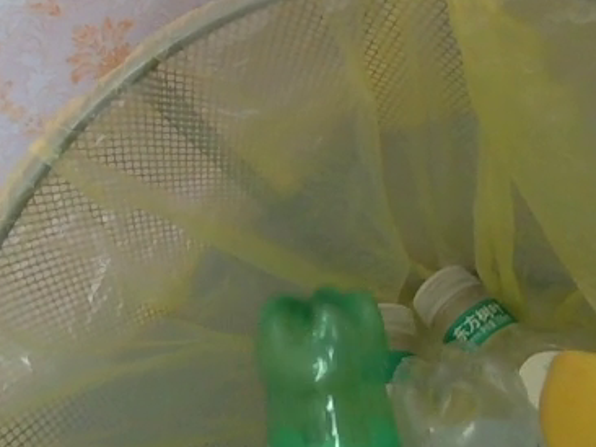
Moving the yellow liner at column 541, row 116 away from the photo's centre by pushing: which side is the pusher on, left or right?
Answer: left
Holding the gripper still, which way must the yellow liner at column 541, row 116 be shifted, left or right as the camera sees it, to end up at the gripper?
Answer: left
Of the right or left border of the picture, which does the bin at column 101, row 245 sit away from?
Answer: right
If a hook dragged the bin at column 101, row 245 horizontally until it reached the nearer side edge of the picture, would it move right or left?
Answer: left
